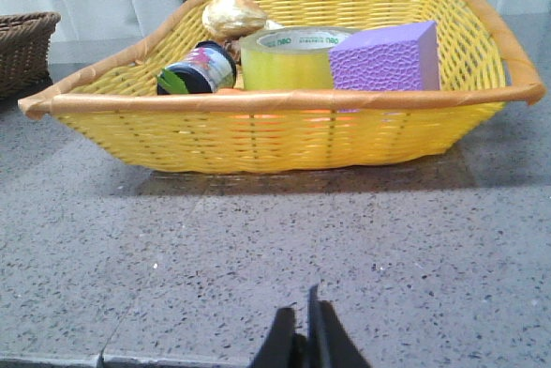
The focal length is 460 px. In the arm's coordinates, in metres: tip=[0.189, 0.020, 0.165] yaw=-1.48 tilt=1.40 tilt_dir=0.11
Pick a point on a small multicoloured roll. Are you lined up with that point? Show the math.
Small multicoloured roll: at (199, 70)
Going straight down, the gripper lands: below the image
Offset right in the image: about -0.081 m
Offset up in the image: about 0.284 m
Image right, in the arm's axes = (cos(yaw), sin(yaw)) = (cos(-1.48), sin(-1.48)) = (0.091, -0.996)
Image up, in the arm's axes = (-sin(yaw), cos(yaw)) = (0.996, 0.091)
Move = offset right * image right + offset up * image up = -0.081 * (0.091, -0.996) + 0.284 * (0.996, 0.091) = (0.275, 0.107) m
New position = tip + move = (0.189, 0.020) + (0.275, 0.107) = (0.464, 0.127) m
Distance to move = sqrt(0.275^2 + 0.107^2) = 0.295 m
Lined up (within 0.02 m)? 0.295 >= 0.02, so no
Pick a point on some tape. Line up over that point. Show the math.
Tape: at (286, 58)
Going straight down, the gripper lands: below the image
Offset right in the image: about -0.011 m
Offset up in the image: about 0.275 m
Image right, in the arm's axes = (cos(yaw), sin(yaw)) = (cos(-1.48), sin(-1.48)) = (0.091, -0.996)
Image up, in the arm's axes = (-sin(yaw), cos(yaw)) = (0.996, 0.091)
Move = offset right * image right + offset up * image up = -0.011 * (0.091, -0.996) + 0.275 * (0.996, 0.091) = (0.273, 0.036) m
New position = tip + move = (0.189, 0.020) + (0.273, 0.036) = (0.462, 0.056) m
Distance to move = sqrt(0.273^2 + 0.036^2) = 0.275 m
Lined up to begin with (within 0.02 m)? 0.275 >= 0.02, so no
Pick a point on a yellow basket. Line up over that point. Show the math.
Yellow basket: at (281, 131)
Going straight down, the gripper lands: below the image
Offset right in the image: about -0.014 m
Offset up in the image: about 0.170 m
Image right, in the arm's axes = (cos(yaw), sin(yaw)) = (cos(-1.48), sin(-1.48)) = (0.091, -0.996)
Image up, in the arm's axes = (-sin(yaw), cos(yaw)) = (0.996, 0.091)
Move = offset right * image right + offset up * image up = -0.014 * (0.091, -0.996) + 0.170 * (0.996, 0.091) = (0.168, 0.029) m
New position = tip + move = (0.189, 0.020) + (0.168, 0.029) = (0.357, 0.049) m
Distance to move = sqrt(0.168^2 + 0.029^2) = 0.170 m
Lined up to begin with (within 0.02 m)? 0.170 >= 0.02, so no
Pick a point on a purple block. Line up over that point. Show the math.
Purple block: at (386, 58)
Going straight down, the gripper lands: below the image
Offset right in the image: about 0.053 m
Offset up in the image: about 0.207 m
Image right, in the arm's axes = (cos(yaw), sin(yaw)) = (cos(-1.48), sin(-1.48)) = (0.091, -0.996)
Image up, in the arm's axes = (-sin(yaw), cos(yaw)) = (0.996, 0.091)
Move = offset right * image right + offset up * image up = 0.053 * (0.091, -0.996) + 0.207 * (0.996, 0.091) = (0.211, -0.034) m
New position = tip + move = (0.189, 0.020) + (0.211, -0.034) = (0.400, -0.014) m
Distance to move = sqrt(0.211^2 + (-0.034)^2) = 0.214 m
Lined up to begin with (within 0.02 m)? 0.214 >= 0.02, so no
